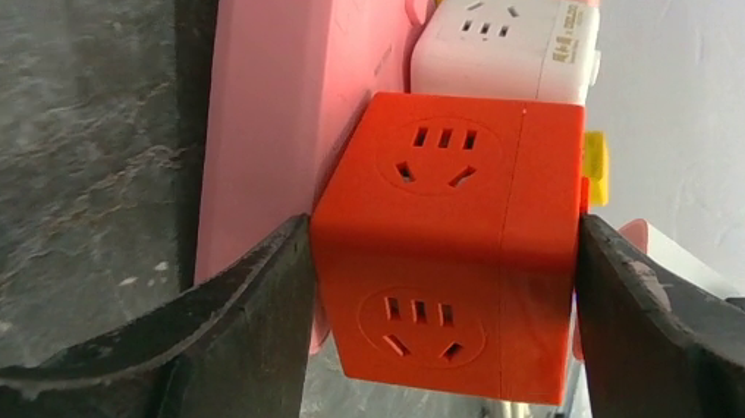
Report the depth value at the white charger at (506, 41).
About 208 mm
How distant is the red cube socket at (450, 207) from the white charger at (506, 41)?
About 87 mm
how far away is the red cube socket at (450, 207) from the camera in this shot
About 137 mm
